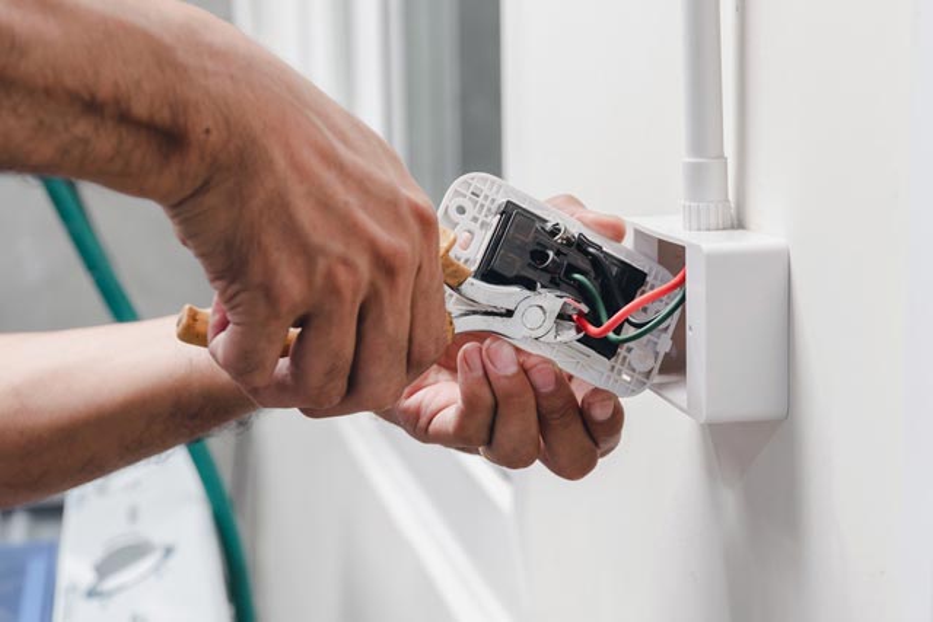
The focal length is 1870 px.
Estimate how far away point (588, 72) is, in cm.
84.7
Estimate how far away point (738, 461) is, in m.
0.723
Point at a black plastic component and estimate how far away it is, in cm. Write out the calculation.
Location: (556, 264)
Edge pixels: (493, 233), (633, 299)
Size in pixels = √((633 − 493)² + (299 − 233)²) = 155 px
Real size ≈ 6.0 cm
Distance = focal length × real size ÷ size in pixels = 1870 × 6.0 ÷ 155 = 72.4 cm
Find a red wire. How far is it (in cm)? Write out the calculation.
Location: (630, 308)
Edge pixels: (583, 331), (685, 277)
Size in pixels = √((685 − 583)² + (331 − 277)²) = 115 px
Real size ≈ 4.4 cm
Distance = focal length × real size ÷ size in pixels = 1870 × 4.4 ÷ 115 = 71.5 cm
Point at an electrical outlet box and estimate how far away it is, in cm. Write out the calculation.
Location: (723, 321)
Edge pixels: (704, 232), (745, 420)
Size in pixels = √((745 − 704)² + (420 − 232)²) = 192 px
Real size ≈ 7.1 cm
Distance = focal length × real size ÷ size in pixels = 1870 × 7.1 ÷ 192 = 69.2 cm
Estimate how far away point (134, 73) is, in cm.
58.7
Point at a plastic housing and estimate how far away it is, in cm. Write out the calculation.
Location: (572, 357)
Edge pixels: (455, 182), (656, 372)
Size in pixels = √((656 − 455)² + (372 − 182)²) = 277 px
Real size ≈ 10.9 cm
Distance = focal length × real size ÷ size in pixels = 1870 × 10.9 ÷ 277 = 73.6 cm
